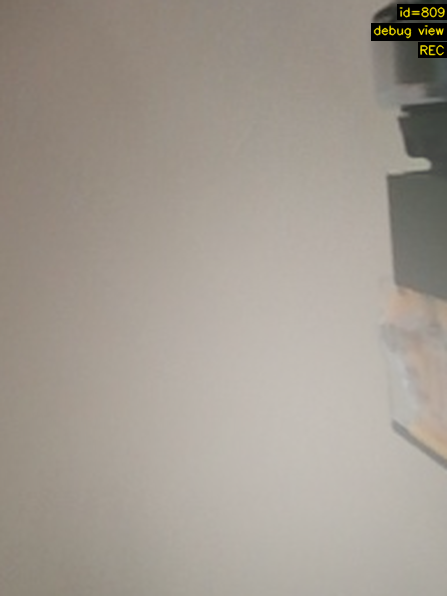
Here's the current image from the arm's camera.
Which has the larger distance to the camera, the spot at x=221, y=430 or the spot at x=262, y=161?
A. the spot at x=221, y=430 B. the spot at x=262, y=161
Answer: B.
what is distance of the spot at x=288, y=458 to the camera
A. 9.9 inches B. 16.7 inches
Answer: B.
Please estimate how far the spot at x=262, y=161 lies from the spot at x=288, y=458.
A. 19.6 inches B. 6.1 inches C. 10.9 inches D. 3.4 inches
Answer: B.
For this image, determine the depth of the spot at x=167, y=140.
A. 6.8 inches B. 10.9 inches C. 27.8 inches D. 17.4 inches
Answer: D.
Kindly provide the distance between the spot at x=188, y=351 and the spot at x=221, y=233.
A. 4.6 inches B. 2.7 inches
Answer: B.
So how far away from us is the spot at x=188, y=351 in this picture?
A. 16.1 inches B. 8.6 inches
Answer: A.
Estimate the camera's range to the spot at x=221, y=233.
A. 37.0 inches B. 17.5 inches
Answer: B.
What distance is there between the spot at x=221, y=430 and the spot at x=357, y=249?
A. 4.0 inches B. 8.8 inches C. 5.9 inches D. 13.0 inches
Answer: C.
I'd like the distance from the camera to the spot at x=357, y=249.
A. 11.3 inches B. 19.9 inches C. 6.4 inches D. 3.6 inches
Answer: B.
